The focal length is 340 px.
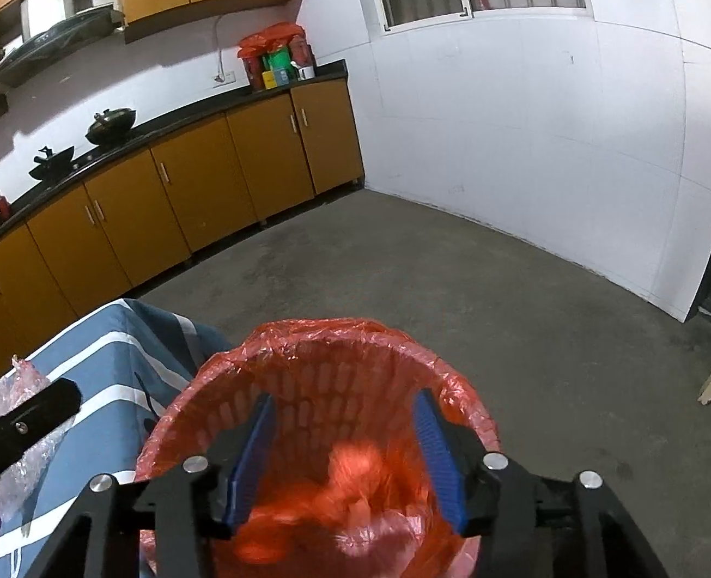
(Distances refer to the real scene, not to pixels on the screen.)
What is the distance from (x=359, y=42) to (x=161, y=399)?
6.192ft

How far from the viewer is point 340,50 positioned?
1.62 m

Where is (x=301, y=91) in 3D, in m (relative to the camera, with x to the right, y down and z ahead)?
(-0.291, -1.100, 1.620)

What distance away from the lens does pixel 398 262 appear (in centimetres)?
134.0

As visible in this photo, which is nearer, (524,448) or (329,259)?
(524,448)

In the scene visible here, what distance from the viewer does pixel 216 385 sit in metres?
0.29

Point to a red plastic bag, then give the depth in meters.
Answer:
(346,330), 0.308 meters

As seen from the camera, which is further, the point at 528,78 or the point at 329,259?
the point at 329,259

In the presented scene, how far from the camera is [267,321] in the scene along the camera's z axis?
1183 mm

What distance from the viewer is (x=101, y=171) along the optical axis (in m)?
1.20

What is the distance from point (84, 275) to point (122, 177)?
1.773 feet

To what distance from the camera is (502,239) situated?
136.6 cm

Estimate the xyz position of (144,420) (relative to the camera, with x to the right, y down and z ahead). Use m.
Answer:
(-0.227, 0.137, 0.288)

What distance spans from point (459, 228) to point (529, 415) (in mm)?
1001

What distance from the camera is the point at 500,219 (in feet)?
4.55

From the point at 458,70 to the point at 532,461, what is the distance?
140.8 cm

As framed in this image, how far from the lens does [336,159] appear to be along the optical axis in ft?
6.33

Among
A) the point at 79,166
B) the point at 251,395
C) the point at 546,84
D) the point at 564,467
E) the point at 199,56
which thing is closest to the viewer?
the point at 251,395
